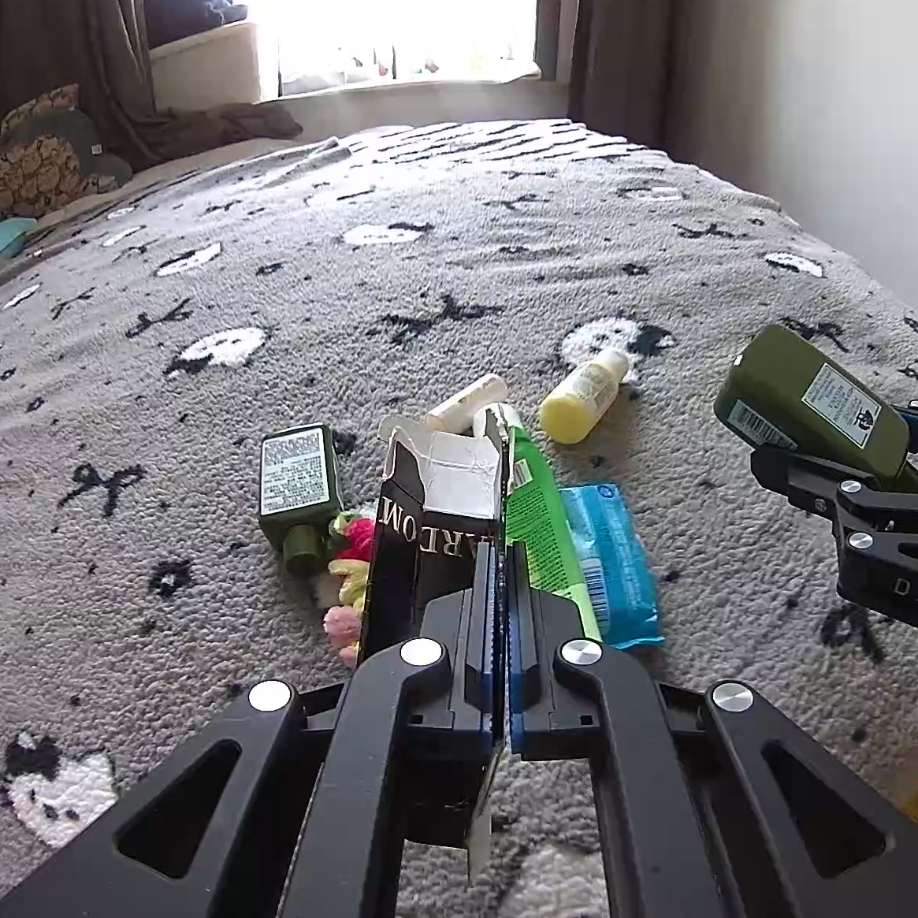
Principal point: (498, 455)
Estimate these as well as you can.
Using the camera axes x right, y down, z forward, what are the x, y, z coordinates of the blue packet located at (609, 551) in centimetres?
4.6, 5.2, 20.7

Relative to the camera, what is the 3D location of the yellow bottle? Give three values in centimetres along the axes x right, y down, z forward.
4.1, -1.8, 26.4

quick one: x, y, z of the green tube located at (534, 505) from the camera in centimetres? axes x right, y down, z forward.
1.4, 3.3, 22.2

